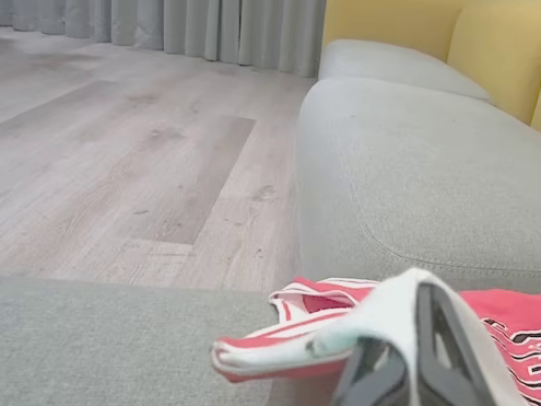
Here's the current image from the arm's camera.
Which has more distance from the camera: the point at 198,198 or the point at 200,99? -> the point at 200,99
Check which of the point at 527,316 and the point at 438,213 is farther from the camera. -> the point at 438,213
Measure the point at 183,334 to the point at 527,316, straight line. Report lengths in inches. A rough figure will do. Don't use digits. -> nine inches
